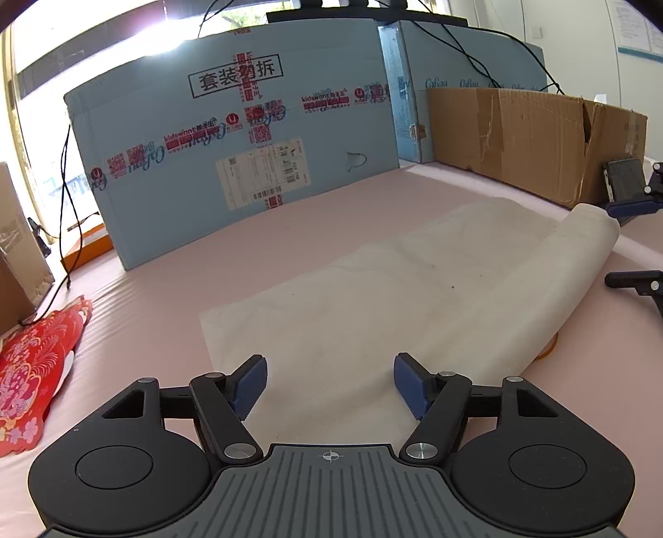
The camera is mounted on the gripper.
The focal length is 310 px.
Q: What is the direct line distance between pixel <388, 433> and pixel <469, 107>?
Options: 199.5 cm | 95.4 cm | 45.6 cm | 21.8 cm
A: 45.6 cm
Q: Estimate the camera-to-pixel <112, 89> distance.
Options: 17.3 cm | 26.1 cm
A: 26.1 cm
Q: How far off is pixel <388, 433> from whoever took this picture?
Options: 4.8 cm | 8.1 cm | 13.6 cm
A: 13.6 cm
